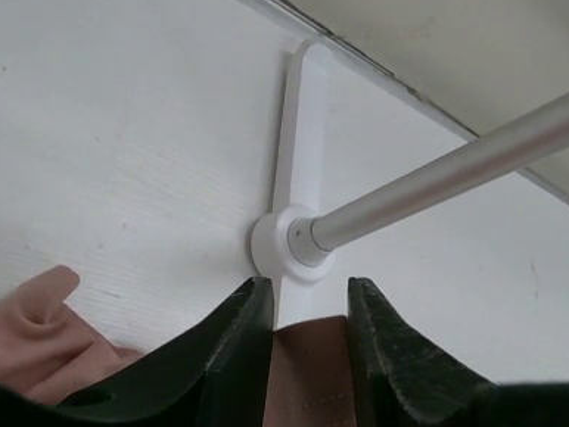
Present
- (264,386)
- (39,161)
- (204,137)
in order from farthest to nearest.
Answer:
(204,137) → (39,161) → (264,386)

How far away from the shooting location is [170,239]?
1.215ft

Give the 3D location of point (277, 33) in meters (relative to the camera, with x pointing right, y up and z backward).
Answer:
(-0.005, 0.153, -0.495)

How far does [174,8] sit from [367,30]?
191 mm

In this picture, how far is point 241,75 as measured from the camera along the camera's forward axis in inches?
17.87

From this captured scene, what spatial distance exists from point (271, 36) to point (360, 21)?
0.095 metres

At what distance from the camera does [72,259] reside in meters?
0.331

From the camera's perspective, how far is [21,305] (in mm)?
281

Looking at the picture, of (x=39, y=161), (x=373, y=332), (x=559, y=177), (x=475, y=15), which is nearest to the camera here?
(x=373, y=332)

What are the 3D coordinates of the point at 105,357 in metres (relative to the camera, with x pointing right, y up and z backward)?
(-0.090, -0.073, -0.297)

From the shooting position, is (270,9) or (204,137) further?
(270,9)

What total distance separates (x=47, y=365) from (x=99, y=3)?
244 millimetres

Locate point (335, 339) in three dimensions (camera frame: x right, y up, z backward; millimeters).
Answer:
(13, -33, -150)

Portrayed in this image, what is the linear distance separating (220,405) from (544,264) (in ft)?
2.052

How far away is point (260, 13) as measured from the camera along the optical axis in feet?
1.610

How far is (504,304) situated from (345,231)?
0.279 m

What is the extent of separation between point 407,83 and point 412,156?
0.092m

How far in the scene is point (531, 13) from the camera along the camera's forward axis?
19.93 inches

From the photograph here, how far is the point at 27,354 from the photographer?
0.901 feet

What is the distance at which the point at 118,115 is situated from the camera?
37.9 centimetres

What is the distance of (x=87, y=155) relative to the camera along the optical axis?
35.8 centimetres

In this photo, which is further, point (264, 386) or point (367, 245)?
point (367, 245)

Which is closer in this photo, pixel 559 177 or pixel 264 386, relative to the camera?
pixel 264 386
